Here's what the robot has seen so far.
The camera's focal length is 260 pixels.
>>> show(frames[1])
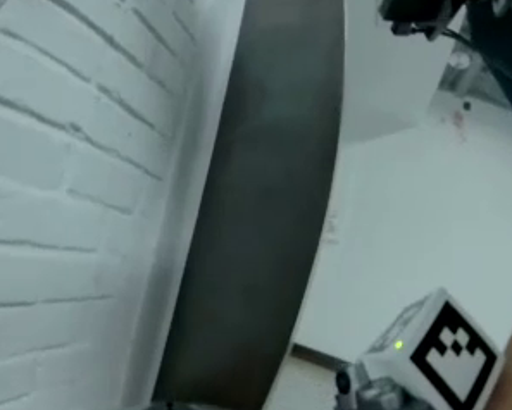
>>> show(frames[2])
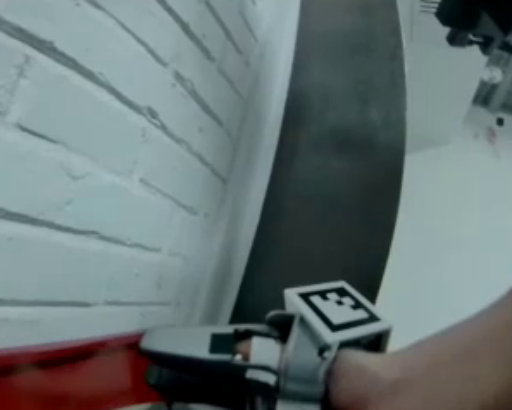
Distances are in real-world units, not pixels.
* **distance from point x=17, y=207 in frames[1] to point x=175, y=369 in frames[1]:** 14.4 inches
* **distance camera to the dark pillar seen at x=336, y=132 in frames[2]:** 17.7 inches
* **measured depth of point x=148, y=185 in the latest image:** 9.9 inches
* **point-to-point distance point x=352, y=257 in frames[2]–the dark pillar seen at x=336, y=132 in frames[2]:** 7.8 inches
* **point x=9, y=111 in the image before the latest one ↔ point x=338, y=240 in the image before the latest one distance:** 114.1 inches
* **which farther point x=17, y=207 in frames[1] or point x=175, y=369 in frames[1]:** point x=175, y=369 in frames[1]
